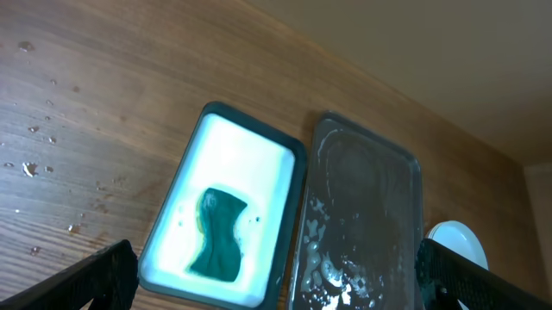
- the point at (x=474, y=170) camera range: 0.767 metres
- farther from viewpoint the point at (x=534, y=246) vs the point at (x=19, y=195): the point at (x=534, y=246)
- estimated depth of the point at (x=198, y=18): 0.505 metres
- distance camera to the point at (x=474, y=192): 0.736 metres
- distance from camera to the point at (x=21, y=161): 0.324 metres
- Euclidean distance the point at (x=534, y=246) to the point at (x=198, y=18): 1.048 metres
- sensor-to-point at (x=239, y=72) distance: 0.508 metres
